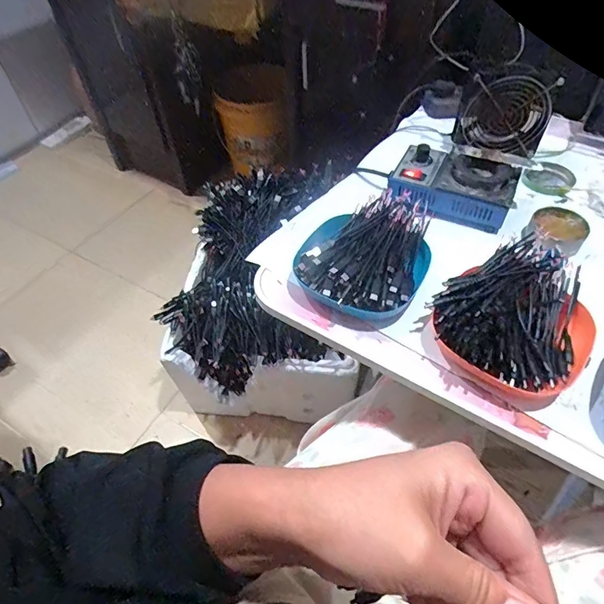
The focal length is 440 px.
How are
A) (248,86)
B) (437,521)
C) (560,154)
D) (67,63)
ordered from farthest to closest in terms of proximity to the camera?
(67,63) > (248,86) > (560,154) > (437,521)

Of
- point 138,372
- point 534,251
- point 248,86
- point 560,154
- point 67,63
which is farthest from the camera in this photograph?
point 67,63

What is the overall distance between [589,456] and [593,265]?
0.778 ft

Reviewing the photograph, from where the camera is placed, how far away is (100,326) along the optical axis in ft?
3.63

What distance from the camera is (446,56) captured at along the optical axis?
2.383 ft

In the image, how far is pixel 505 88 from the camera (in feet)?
1.91

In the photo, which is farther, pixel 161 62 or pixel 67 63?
pixel 67 63

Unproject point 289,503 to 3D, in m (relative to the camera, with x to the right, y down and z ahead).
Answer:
(-0.006, 0.094, 0.203)

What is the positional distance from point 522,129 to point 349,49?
14.61 inches

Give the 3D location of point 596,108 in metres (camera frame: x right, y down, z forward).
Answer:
(0.430, -0.282, 0.639)

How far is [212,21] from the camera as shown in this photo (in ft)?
3.12

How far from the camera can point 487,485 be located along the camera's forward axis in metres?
0.19

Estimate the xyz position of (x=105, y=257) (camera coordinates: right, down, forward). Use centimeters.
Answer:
(-56.8, -12.8, 126.6)

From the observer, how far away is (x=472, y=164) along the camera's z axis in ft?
1.79

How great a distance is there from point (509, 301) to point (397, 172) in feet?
0.79

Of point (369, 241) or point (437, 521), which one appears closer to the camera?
point (437, 521)

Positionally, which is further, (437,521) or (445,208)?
(445,208)

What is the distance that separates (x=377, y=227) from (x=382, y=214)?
0.02 meters

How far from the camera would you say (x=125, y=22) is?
1.12 meters

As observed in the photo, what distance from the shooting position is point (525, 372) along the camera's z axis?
15.33 inches

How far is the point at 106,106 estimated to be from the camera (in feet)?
4.54

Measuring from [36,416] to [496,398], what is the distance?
0.98 m

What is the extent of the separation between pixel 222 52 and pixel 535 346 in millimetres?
994
